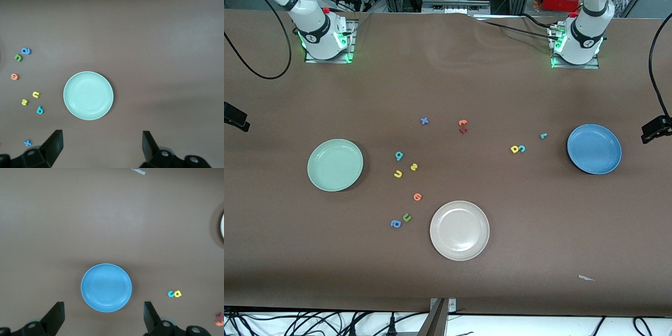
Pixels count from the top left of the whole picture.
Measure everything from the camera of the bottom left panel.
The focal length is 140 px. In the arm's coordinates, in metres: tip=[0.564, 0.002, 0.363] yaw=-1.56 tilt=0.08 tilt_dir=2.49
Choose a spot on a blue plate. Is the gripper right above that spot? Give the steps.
Blue plate: pixel (106, 287)
Going straight down, the gripper lands at: (115, 254)
Offset right in the image ≈ -0.036 m
Offset up in the image ≈ -0.130 m
Image right, in the arm's axes = (cos(yaw), sin(yaw)) = (cos(-1.56), sin(-1.56)) = (0.011, -1.000)
Image up, in the arm's axes = (-sin(yaw), cos(yaw)) = (1.000, 0.011)
Move = offset right × image right + offset up × image up = -0.036 × (0.011, -1.000) + (-0.130) × (1.000, 0.011) = (-0.130, 0.035) m
Target = tip + move = (0.564, 0.002) + (-0.130, 0.035) = (0.434, 0.037) m
Length of the move = √((-0.130)² + 0.035²) = 0.135 m
Lined up (within 0.02 m)? 0.135 ≥ 0.02, so no
